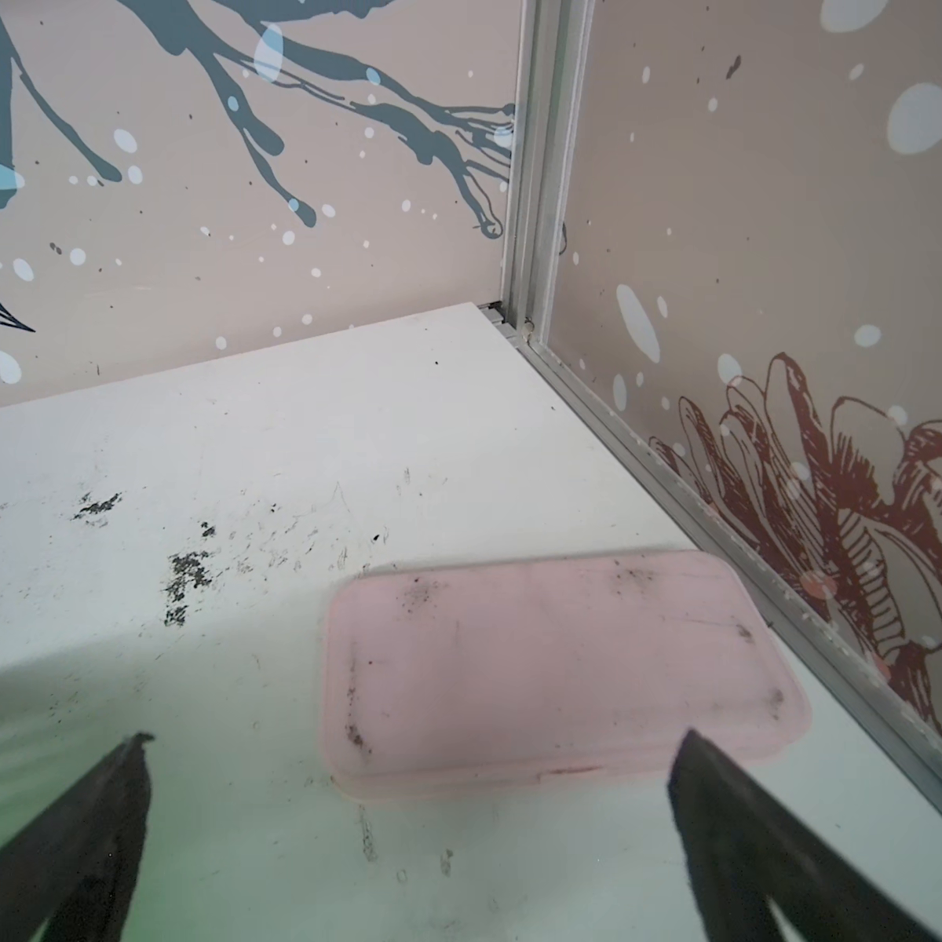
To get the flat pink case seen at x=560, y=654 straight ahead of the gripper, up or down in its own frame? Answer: down
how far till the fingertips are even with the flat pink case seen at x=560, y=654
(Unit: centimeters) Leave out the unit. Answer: 11.0
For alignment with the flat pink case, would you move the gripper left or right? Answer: right
